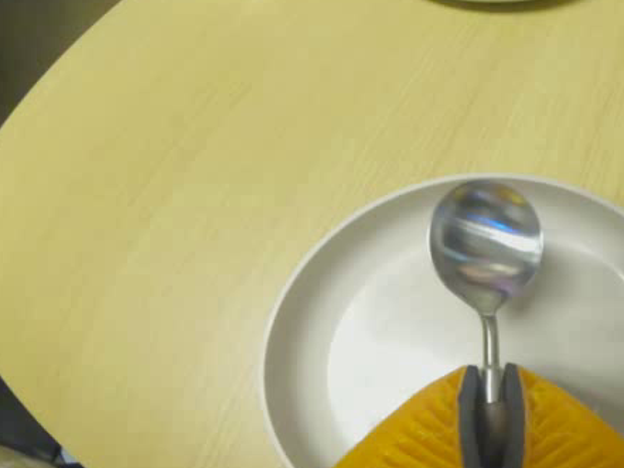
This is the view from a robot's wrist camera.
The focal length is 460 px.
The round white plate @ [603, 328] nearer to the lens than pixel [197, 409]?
yes

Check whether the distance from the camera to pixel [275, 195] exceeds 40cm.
no

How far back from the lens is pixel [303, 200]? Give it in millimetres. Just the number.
287

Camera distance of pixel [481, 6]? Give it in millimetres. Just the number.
309

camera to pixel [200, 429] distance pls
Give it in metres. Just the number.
0.250

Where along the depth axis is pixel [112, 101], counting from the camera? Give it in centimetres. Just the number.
41.3

